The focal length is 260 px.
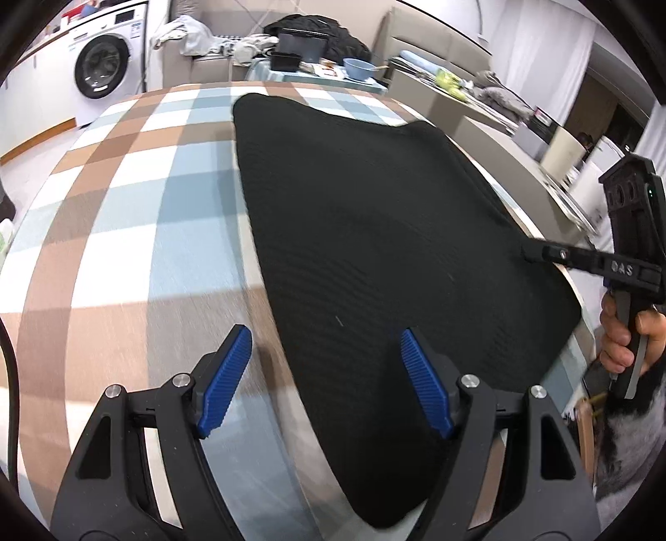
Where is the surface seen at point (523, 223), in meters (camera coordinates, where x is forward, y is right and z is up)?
(0.296, 0.297, 0.056)

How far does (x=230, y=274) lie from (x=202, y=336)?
4.4 cm

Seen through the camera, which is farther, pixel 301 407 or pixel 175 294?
pixel 175 294

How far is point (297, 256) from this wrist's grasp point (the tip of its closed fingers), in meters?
0.044

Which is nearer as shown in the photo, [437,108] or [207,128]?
[207,128]

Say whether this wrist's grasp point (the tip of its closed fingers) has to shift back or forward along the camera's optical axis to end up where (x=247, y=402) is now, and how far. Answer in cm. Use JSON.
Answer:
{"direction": "back", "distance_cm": 2.1}

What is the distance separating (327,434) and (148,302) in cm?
12.5

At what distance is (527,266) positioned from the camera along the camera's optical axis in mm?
204

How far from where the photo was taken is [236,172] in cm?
21.8

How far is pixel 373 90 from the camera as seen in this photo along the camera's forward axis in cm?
104.6

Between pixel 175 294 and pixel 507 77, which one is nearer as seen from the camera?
pixel 175 294

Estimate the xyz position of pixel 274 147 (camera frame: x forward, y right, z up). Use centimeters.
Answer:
(20.4, -4.4, 9.8)

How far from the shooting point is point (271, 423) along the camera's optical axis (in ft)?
0.348

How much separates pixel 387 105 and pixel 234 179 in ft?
1.505

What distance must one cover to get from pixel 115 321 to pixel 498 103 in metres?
2.813

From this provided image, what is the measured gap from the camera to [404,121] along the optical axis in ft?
1.426

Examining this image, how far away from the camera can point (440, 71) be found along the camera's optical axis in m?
0.854

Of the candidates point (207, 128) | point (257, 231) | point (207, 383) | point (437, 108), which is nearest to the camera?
point (207, 383)

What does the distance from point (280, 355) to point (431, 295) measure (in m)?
0.098

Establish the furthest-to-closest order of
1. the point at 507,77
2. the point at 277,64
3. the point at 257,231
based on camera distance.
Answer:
the point at 507,77, the point at 277,64, the point at 257,231

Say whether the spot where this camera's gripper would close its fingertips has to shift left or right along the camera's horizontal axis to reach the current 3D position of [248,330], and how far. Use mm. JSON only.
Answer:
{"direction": "left", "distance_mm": 34}

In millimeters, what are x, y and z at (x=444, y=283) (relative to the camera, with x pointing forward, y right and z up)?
(161, 82, -16)

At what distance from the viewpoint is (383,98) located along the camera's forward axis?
531mm

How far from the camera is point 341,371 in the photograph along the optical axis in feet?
0.383

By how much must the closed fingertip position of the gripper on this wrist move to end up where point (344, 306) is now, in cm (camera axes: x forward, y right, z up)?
(0.5, 1.1, 1.0)

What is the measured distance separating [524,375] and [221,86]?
1.997ft

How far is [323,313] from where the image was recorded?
0.132m
